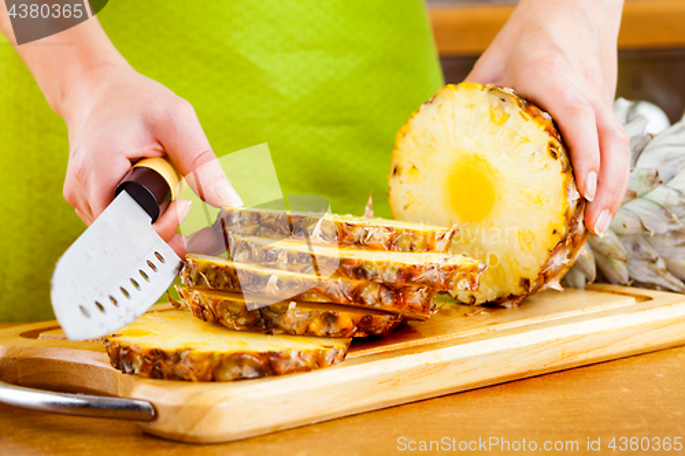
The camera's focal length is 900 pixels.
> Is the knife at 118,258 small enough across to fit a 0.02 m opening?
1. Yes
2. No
2
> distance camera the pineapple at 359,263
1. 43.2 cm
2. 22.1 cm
1
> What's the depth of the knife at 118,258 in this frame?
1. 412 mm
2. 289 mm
1
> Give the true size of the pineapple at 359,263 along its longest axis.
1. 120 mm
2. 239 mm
1
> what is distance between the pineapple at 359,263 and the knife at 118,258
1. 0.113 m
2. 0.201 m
1
